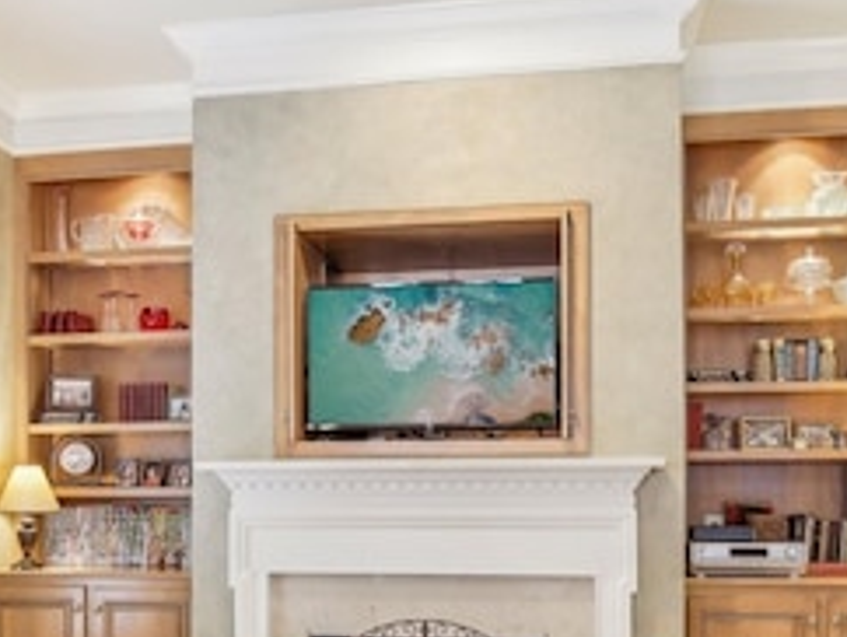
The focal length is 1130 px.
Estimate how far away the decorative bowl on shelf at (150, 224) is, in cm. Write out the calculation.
Edge pixels: (118, 228), (188, 228)
Real size ≈ 30.8 cm
Size in the image = 188 - 118 = 70 px
Distance from the camera = focal length × real size / size in the image = 1130 × 30.8 / 70 = 497.2 cm
